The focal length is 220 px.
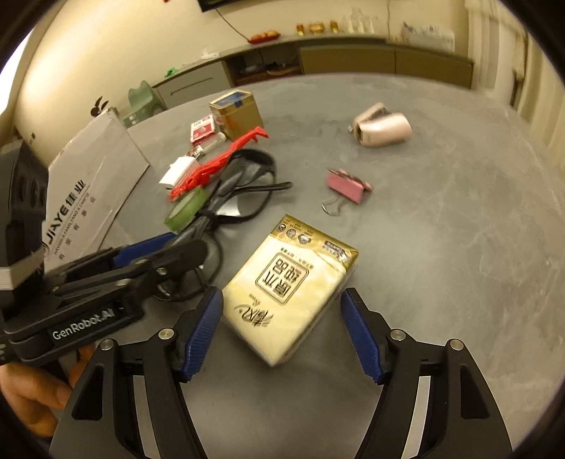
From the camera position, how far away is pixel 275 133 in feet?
0.789

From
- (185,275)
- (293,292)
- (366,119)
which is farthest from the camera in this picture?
(366,119)

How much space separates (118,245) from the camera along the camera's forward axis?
20.4cm

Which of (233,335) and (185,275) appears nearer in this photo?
(233,335)

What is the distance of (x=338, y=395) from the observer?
0.092 metres

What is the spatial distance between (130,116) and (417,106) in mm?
2035

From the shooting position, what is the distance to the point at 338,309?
120 millimetres

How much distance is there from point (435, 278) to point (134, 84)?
2.443 meters

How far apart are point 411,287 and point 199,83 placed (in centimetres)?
164.6

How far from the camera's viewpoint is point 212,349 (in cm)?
12.3

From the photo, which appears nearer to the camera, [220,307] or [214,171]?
[220,307]

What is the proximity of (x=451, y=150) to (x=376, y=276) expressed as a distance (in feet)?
0.585

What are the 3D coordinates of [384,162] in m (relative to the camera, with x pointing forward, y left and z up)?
(0.177, -0.096, 0.065)

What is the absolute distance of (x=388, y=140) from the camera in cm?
18.1

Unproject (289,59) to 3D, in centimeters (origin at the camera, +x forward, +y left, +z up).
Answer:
(120.4, -7.4, 126.3)

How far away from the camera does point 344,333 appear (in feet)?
0.368

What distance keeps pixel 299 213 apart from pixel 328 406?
5.30 inches

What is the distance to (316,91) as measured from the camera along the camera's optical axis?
0.297 metres

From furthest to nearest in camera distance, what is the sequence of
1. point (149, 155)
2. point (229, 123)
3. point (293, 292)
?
point (149, 155) → point (229, 123) → point (293, 292)

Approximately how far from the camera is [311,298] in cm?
10.0

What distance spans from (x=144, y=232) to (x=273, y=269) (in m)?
0.167

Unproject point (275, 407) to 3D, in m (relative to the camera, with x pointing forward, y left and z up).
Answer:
(0.096, 0.002, -0.100)

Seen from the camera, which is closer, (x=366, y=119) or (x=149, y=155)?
(x=366, y=119)
